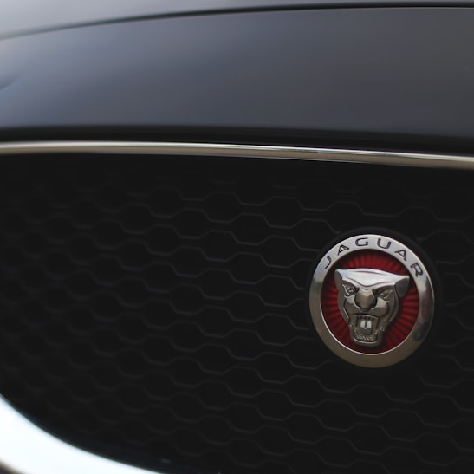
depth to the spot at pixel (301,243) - 0.938 m
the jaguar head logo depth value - 0.886 m
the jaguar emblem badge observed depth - 0.886 m
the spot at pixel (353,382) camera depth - 0.931 m
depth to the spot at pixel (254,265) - 0.958 m
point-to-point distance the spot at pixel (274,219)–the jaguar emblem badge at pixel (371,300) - 0.099 m
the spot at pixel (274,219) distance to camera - 0.948 m
